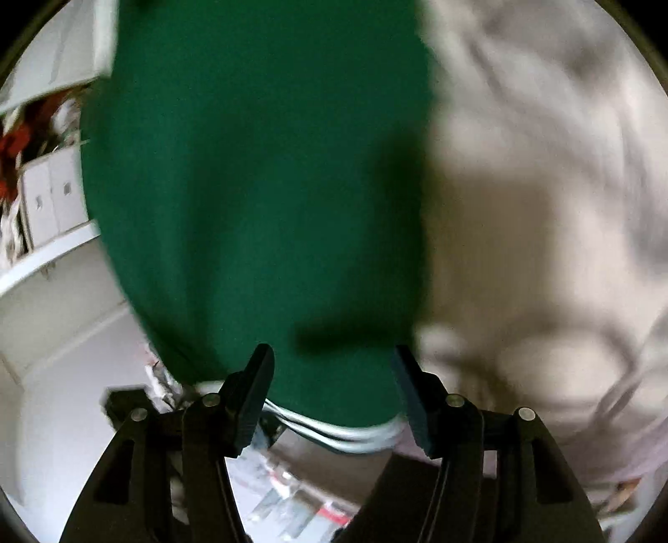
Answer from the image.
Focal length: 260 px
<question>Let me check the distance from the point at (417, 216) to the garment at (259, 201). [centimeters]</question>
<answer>About 6.6 cm.</answer>
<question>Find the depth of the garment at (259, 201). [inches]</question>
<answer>About 4.2 in.</answer>
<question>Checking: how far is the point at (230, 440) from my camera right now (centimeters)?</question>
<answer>About 6.7 cm.</answer>
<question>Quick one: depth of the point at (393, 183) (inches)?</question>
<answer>About 3.3 in.</answer>
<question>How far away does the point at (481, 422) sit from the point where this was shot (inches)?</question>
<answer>About 2.5 in.</answer>
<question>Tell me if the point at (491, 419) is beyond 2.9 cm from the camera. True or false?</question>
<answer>True.</answer>
